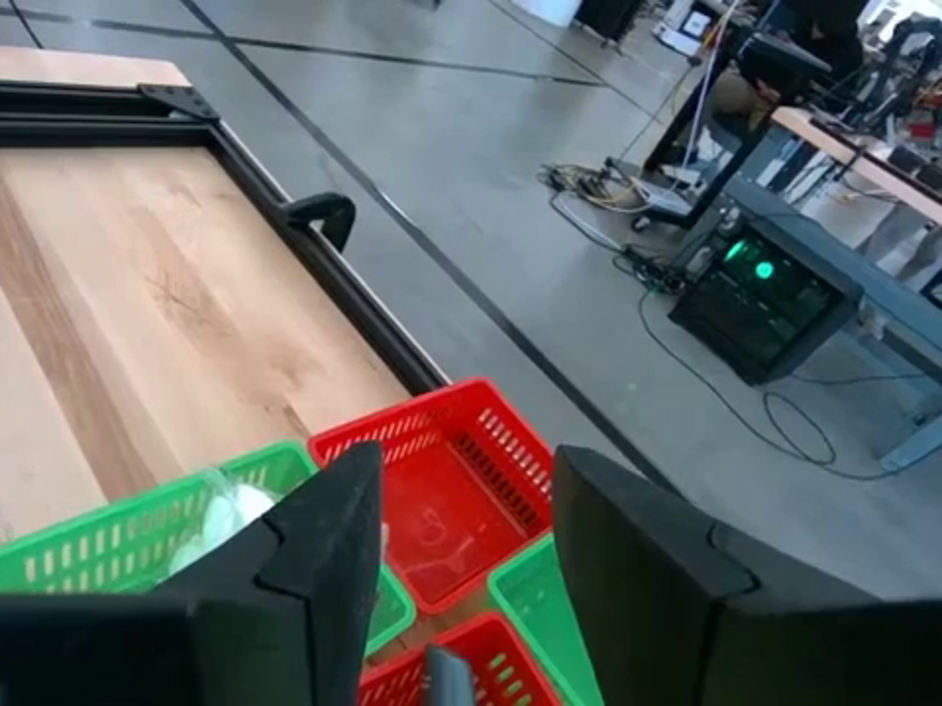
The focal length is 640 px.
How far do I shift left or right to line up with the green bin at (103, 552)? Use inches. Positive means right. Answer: -5.9
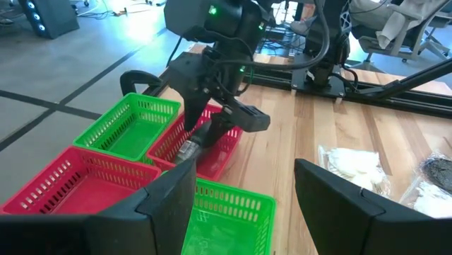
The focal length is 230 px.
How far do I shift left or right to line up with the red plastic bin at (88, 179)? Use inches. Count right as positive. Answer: -9.0
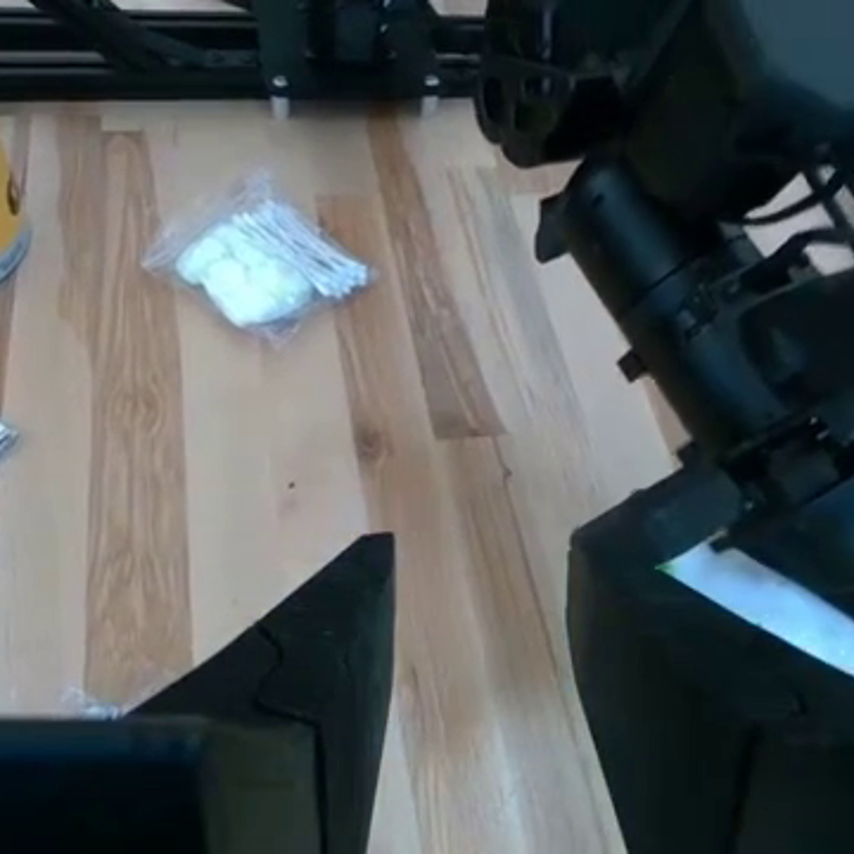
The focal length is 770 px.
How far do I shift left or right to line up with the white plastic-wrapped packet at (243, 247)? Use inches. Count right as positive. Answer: -4.3
